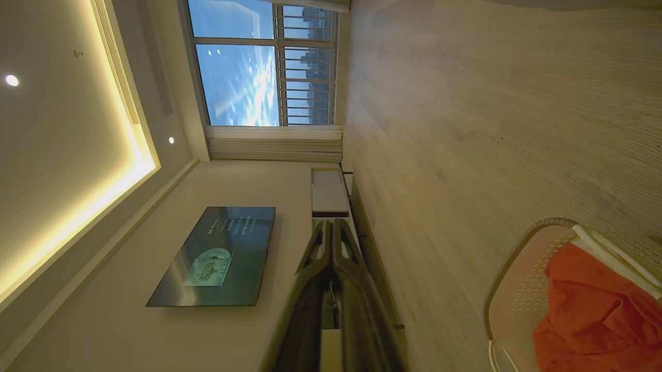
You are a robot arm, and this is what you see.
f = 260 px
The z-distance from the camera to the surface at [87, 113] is 2.69 m.
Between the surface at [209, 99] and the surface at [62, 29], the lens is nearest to the surface at [62, 29].
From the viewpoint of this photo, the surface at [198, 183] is 3.45 m away.
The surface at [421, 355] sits 1.22 m from the camera.
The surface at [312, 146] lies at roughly 4.04 m from the camera.
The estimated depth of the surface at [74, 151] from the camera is 2.53 m.
